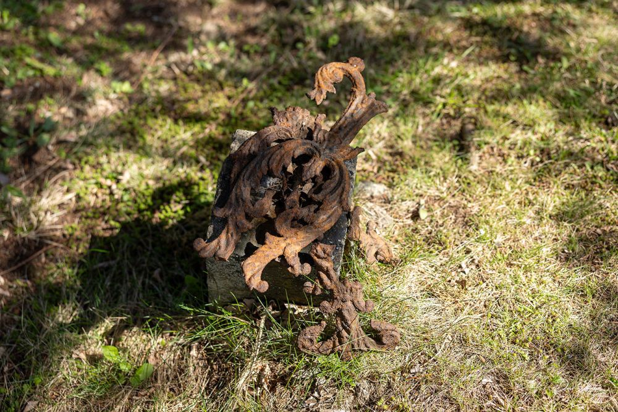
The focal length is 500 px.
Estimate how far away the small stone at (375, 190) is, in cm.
314.1
